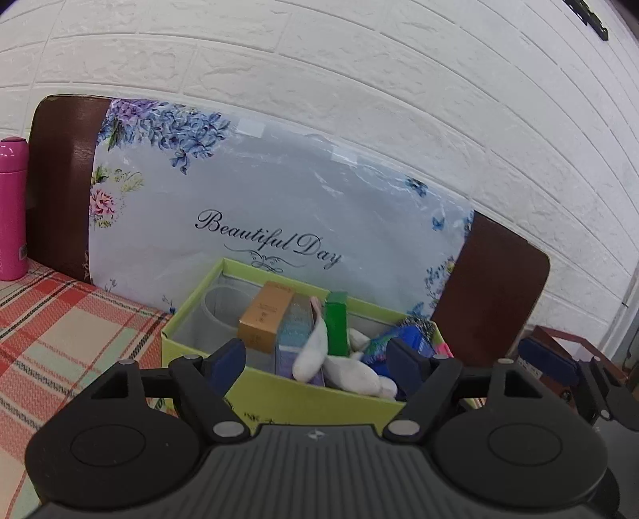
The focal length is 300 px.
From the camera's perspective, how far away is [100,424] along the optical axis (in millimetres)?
51

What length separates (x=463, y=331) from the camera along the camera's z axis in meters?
0.412

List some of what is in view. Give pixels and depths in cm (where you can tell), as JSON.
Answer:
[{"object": "green carton", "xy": [336, 323], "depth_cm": 26.2}, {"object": "tan carton", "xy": [266, 319], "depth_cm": 23.4}, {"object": "floral board", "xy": [280, 200], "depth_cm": 31.9}, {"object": "plaid tablecloth", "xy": [60, 327]}, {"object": "clear cup", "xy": [218, 311]}, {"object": "open lime-green box", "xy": [280, 395], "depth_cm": 20.5}]

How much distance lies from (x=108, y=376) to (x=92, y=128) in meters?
0.351

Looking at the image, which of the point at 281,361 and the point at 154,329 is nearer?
the point at 281,361

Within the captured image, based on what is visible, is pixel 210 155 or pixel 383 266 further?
pixel 383 266

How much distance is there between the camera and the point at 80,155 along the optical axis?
270 millimetres

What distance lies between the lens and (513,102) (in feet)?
1.004

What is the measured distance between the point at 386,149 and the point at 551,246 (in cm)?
35.3

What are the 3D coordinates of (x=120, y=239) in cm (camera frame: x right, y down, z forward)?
(-24.6, -3.9, 31.6)

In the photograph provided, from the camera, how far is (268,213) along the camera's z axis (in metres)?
0.324

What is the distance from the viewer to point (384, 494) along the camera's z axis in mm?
40

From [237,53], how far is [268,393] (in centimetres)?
35.5

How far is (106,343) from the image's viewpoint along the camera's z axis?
0.838 ft

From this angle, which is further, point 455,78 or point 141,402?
point 455,78

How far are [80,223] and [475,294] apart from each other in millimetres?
563

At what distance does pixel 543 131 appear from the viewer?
0.323 meters

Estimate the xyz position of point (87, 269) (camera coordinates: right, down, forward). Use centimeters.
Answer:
(-32.3, -0.1, 33.0)
